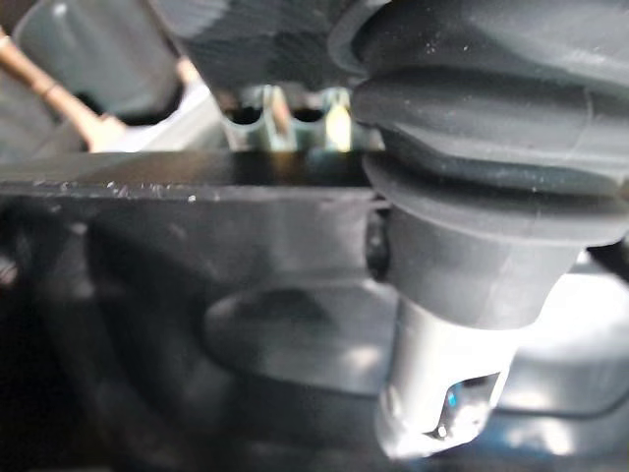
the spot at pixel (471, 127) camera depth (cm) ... 5.8
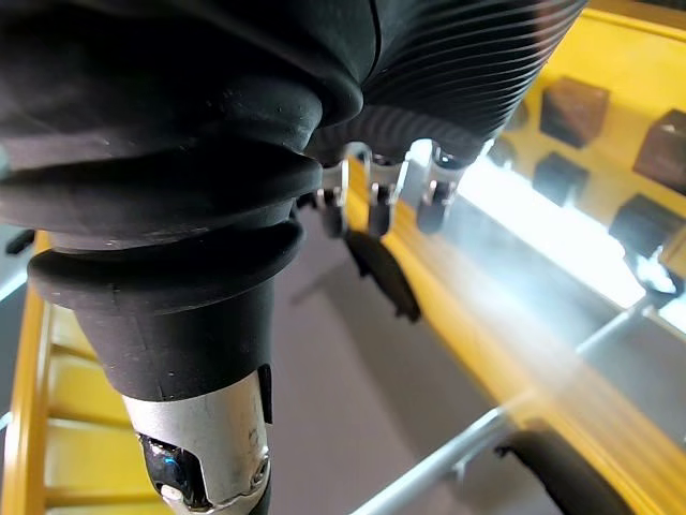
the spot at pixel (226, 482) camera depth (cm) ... 9.0
